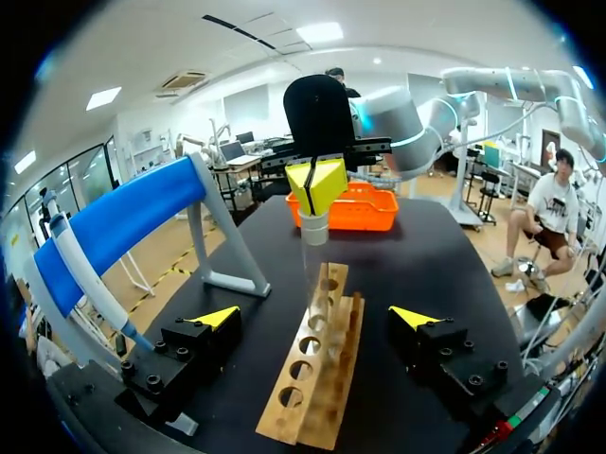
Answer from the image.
Give me the range from the camera to the rack near (313, 377).
=> 0.15 meters
How far back from the lens is the tube near (315, 260)?
=> 0.14 meters
what's the gap in depth from the point at (378, 83) to the point at (276, 110)
=> 0.99 meters
From the camera's point of view, is the point at (423, 300) more than 0.6 meters away?
=> no
how much further back is the point at (302, 66) compared to the point at (206, 282)
=> 2.86 meters
Quick one: the point at (365, 68) or the point at (219, 104), which is farther out from the camera?
=> the point at (219, 104)
